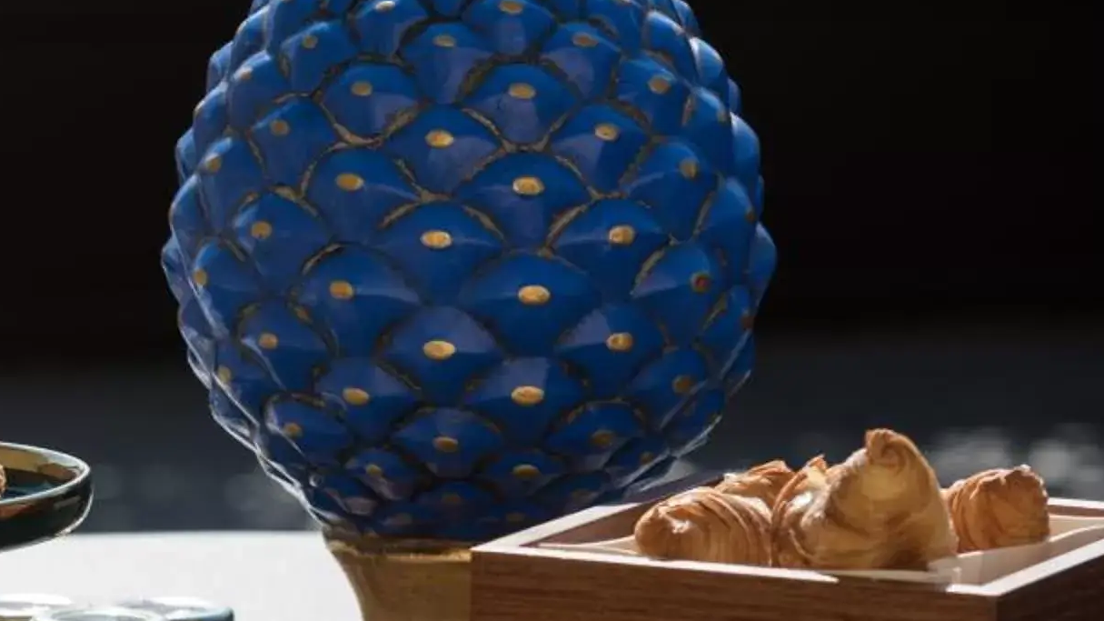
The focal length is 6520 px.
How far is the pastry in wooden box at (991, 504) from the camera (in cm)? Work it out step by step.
Edge pixels: (948, 512), (1048, 498)
Physical size ≈ 2.9 cm
Size in the image = √((1048 - 948)² + (512 - 498)²) = 101 px
Distance = focal length · physical size / size in the image = 6520 · 2.9 / 101 = 187.2 cm
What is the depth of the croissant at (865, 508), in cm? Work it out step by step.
Edge pixels: (773, 512), (950, 514)
Physical size ≈ 5.0 cm
Size in the image = √((950 - 773)² + (514 - 512)²) = 177 px
Distance = focal length · physical size / size in the image = 6520 · 5.0 / 177 = 184.2 cm
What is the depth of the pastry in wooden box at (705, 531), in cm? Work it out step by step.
Edge pixels: (634, 523), (774, 532)
Physical size ≈ 4.0 cm
Size in the image = √((774 - 634)² + (532 - 523)²) = 140 px
Distance = focal length · physical size / size in the image = 6520 · 4.0 / 140 = 186.3 cm
